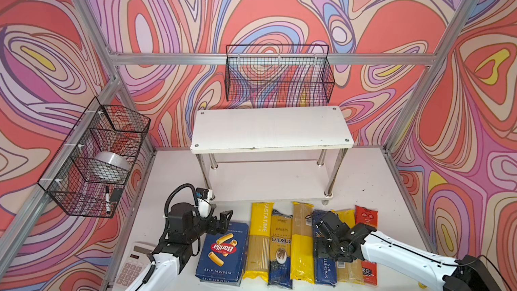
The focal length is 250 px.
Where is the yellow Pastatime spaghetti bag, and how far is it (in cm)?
(259, 245), 89.2 cm
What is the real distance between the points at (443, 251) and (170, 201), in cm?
97.5
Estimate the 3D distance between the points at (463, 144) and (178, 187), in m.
0.905
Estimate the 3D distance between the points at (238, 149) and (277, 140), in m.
0.125
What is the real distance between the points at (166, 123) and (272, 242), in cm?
72.8
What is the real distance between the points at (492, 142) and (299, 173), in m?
0.617
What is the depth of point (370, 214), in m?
0.976
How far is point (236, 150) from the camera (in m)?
0.753
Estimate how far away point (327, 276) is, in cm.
81.6
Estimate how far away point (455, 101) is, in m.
0.852
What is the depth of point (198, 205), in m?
0.742
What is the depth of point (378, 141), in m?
1.281
